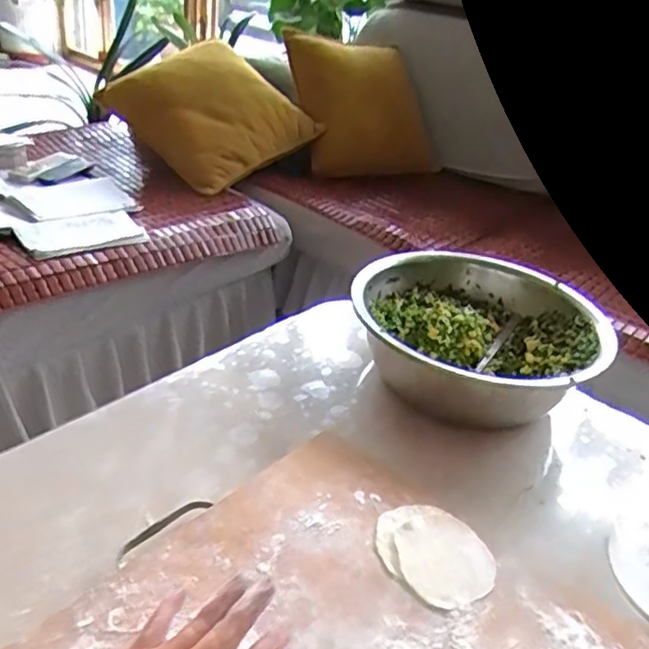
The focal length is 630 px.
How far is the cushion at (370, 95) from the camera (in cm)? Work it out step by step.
Edge pixels: (285, 31), (438, 169)
Physical size ≈ 53.3 cm
Size in pixels = sqrt((438 - 285)^2 + (169 - 31)^2) = 206 px
Depth = focal length * physical size / size in pixels = 630 * 53.3 / 206 = 163.0 cm
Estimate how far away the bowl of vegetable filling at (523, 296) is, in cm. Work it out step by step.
Edge pixels: (349, 292), (615, 359)
Physical size ≈ 30.9 cm
Size in pixels = sqrt((615 - 349)^2 + (359 - 292)^2) = 274 px
Depth = focal length * physical size / size in pixels = 630 * 30.9 / 274 = 71.0 cm
